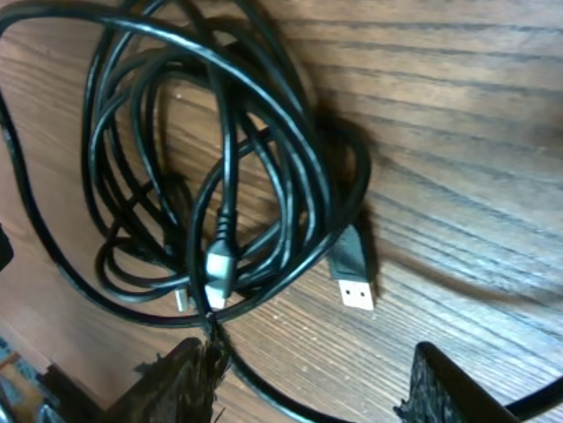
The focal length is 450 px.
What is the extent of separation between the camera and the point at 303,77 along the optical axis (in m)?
0.143

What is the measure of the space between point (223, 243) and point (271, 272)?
0.020m

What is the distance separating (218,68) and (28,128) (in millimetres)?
213

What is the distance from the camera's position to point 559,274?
11.6 cm

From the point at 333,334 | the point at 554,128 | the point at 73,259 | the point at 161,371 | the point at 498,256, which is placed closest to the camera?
the point at 161,371

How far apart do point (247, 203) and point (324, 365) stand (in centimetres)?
8.1

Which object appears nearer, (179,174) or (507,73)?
(507,73)

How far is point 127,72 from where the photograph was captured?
181 millimetres

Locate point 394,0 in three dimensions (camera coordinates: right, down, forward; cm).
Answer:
(3.0, -5.5, 11.4)

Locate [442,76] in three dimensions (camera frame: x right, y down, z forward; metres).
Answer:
(0.043, -0.036, 0.114)

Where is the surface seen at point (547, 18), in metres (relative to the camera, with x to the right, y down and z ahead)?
(0.059, -0.043, 0.094)

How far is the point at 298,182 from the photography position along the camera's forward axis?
140 millimetres

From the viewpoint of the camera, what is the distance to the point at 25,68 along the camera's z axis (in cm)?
25.9

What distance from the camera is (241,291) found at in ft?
0.540

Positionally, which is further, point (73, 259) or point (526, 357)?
point (73, 259)

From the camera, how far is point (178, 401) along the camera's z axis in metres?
0.072

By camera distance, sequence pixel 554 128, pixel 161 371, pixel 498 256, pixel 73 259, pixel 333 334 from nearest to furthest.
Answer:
1. pixel 161 371
2. pixel 554 128
3. pixel 498 256
4. pixel 333 334
5. pixel 73 259

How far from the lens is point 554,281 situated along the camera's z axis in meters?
0.118

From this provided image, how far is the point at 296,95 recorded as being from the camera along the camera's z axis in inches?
5.30

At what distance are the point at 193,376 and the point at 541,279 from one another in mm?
97

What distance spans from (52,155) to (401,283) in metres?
0.232

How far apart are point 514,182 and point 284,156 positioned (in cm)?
6.6

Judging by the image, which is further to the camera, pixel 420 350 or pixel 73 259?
pixel 73 259
